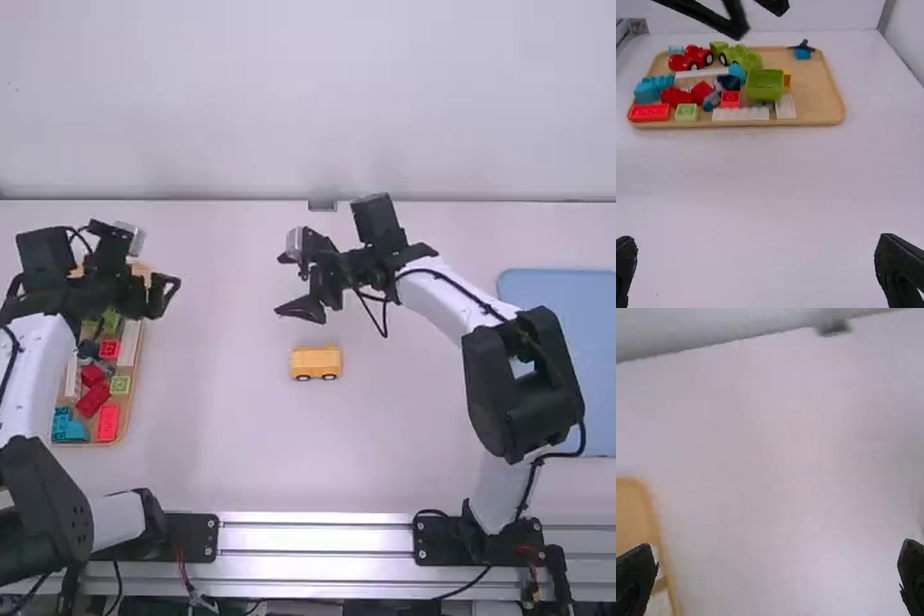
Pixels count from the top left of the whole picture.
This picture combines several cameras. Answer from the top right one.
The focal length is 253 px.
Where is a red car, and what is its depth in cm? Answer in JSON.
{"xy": [688, 60], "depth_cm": 51.8}
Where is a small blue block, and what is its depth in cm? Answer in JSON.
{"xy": [803, 54], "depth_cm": 56.7}
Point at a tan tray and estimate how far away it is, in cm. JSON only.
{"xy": [817, 93], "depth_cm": 48.2}
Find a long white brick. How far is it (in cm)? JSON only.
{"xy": [741, 113], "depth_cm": 42.5}
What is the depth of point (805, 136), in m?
0.408
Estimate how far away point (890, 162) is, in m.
0.370
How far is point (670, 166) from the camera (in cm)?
36.9
